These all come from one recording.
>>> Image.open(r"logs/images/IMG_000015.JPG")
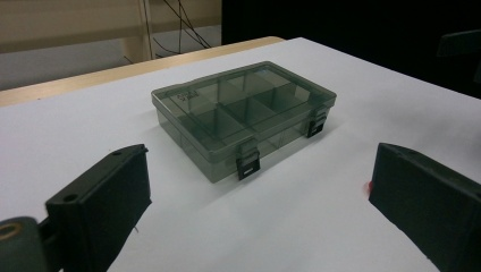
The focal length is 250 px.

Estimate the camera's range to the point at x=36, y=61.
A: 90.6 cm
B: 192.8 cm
B
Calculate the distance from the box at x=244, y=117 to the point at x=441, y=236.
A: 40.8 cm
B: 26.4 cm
B
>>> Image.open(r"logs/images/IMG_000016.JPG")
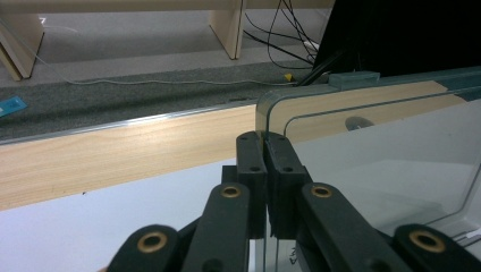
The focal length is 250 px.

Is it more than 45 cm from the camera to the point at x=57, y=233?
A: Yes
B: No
B
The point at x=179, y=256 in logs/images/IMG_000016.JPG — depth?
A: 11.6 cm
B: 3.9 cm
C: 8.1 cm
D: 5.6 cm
D
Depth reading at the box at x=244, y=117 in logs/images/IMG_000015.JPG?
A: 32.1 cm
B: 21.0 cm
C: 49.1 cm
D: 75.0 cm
A
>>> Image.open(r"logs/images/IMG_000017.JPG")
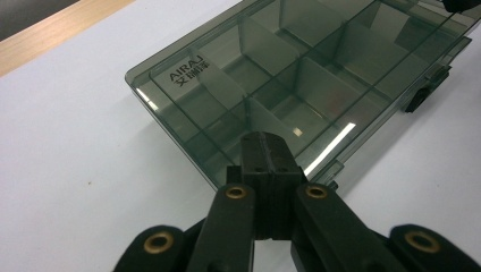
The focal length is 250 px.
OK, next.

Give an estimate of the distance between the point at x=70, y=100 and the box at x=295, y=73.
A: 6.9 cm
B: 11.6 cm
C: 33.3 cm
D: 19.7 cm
D
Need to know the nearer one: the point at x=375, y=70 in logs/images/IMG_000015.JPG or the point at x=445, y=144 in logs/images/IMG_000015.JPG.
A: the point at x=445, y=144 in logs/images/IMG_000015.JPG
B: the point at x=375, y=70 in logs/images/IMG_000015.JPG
A
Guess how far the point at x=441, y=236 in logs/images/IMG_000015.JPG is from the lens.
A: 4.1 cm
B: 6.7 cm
B
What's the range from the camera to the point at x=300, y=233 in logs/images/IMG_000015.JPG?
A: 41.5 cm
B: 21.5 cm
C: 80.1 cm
B
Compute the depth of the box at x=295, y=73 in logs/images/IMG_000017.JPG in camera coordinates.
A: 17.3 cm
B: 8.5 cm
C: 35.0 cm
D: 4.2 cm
A
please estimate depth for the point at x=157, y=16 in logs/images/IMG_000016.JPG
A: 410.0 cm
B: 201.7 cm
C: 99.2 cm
B
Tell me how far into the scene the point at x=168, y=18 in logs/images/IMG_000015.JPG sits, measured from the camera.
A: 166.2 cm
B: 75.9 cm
A
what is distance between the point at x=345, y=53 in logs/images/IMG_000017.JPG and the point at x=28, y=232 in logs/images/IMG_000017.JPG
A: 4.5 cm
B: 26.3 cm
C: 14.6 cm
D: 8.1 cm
B
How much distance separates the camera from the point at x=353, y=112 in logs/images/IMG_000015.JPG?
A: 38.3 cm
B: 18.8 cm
A
